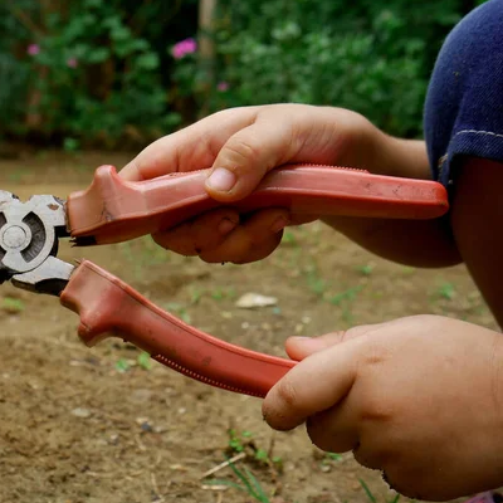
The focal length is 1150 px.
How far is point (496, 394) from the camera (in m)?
0.356
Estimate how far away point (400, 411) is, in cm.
35.5
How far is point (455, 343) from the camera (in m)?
0.359
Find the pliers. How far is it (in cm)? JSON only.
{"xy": [120, 220], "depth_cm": 39.6}
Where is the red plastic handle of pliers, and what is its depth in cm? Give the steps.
Pixel: (278, 191)
Endpoints: (67, 206), (444, 191)
Span in the image = √((444 - 67)² + (206 - 191)²) = 377 px
Actual span ≈ 13.0 cm
Depth = focal length × actual span / span in the image = 1150 × 13.0 / 377 = 39.7 cm
